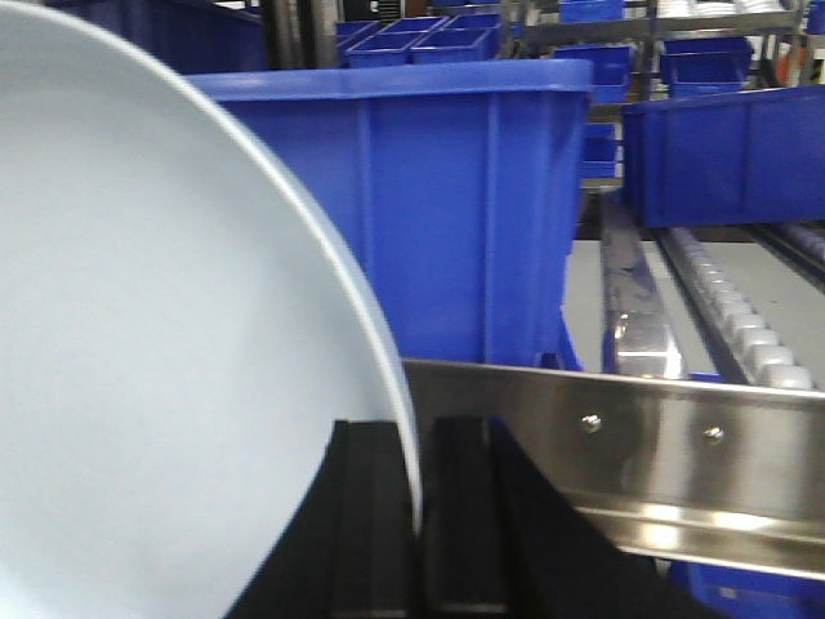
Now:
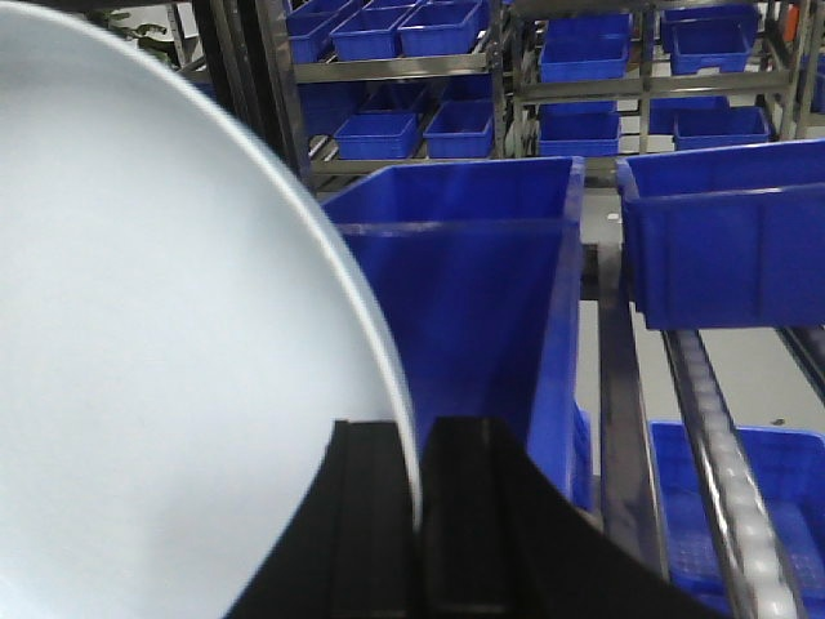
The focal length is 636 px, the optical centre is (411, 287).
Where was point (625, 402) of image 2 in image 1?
[625, 236]
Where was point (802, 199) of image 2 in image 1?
[782, 101]
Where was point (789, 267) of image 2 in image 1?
[772, 167]
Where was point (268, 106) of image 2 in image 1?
[308, 31]
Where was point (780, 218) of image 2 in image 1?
[763, 120]
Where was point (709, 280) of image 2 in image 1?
[701, 180]
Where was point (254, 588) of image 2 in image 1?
on the gripper
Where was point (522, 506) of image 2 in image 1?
on the gripper
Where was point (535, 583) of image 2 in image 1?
on the gripper
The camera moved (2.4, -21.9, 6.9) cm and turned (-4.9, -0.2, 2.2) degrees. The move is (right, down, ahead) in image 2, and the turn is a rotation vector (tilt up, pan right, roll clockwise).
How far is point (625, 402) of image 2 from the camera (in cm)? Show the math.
In image 1: (625, 236)
Lens distortion: small
Corrected for the turn = (625, 236) rotated by (4.9, 0.2, -2.2) degrees = (627, 172)
Shift in y = 172 - 402 = -230 px
Pixels from centre = 172 - 287 = -115 px
Depth = (focal length · move down - pixels from centre · move ahead) / shift = (636 · (-21.9) - (-115) · 6.9) / (-230) = (-13928.4 - (-793.5)) / (-230) = -13134.9 / (-230) = 57.1 cm
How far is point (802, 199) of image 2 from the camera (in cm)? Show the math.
In image 1: (782, 101)
Lens distortion: small
Corrected for the turn = (782, 101) rotated by (4.9, 0.2, -2.2) degrees = (788, 25)
Shift in y = 25 - 199 = -174 px
Pixels from centre = 25 - 287 = -262 px
Depth = (focal length · move down - pixels from centre · move ahead) / shift = (636 · (-21.9) - (-262) · 6.9) / (-174) = (-13928.4 - (-1807.8)) / (-174) = -12120.6 / (-174) = 69.7 cm
